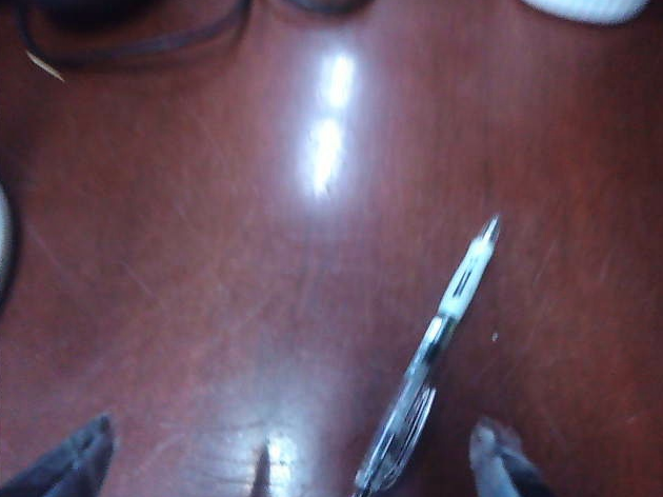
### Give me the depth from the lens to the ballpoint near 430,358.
about 206 mm

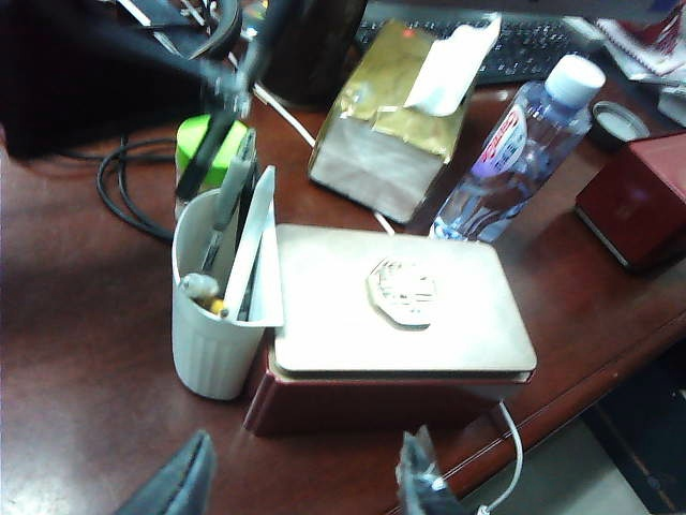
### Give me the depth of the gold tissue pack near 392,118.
about 385 mm

